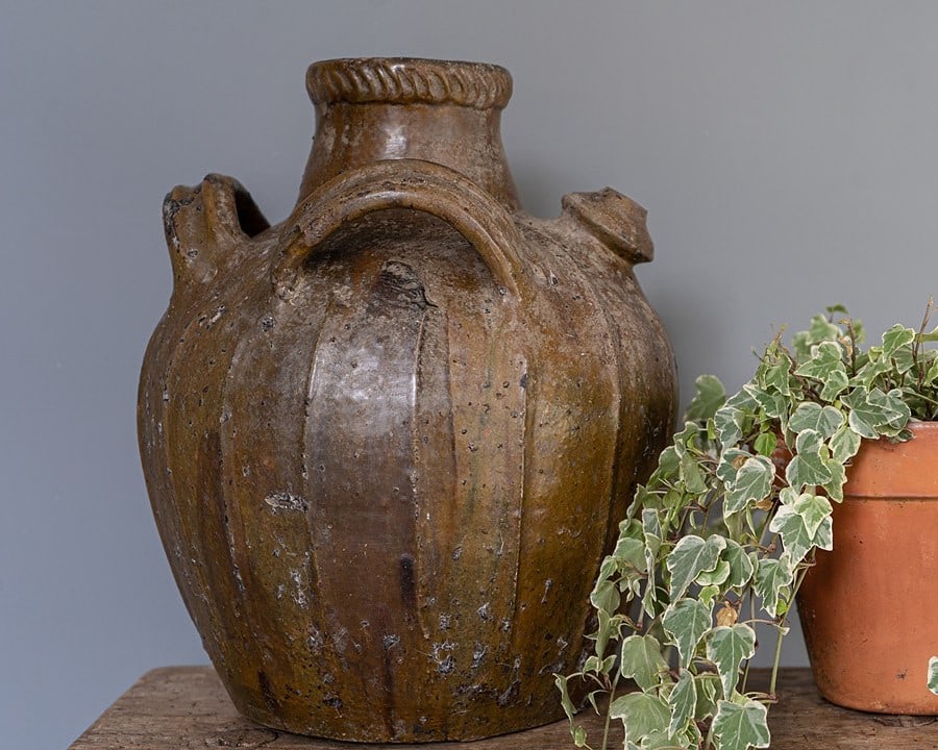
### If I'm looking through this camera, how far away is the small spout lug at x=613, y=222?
Approximately 104.0 centimetres.

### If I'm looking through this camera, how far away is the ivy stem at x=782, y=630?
Approximately 91.0 centimetres.

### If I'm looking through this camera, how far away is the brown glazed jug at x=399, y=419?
Approximately 93.1 centimetres.

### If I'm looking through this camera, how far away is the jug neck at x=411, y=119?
Approximately 102.9 centimetres.

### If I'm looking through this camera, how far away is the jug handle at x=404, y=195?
Approximately 93.5 centimetres.

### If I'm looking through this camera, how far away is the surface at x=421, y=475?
Approximately 93.2 centimetres.

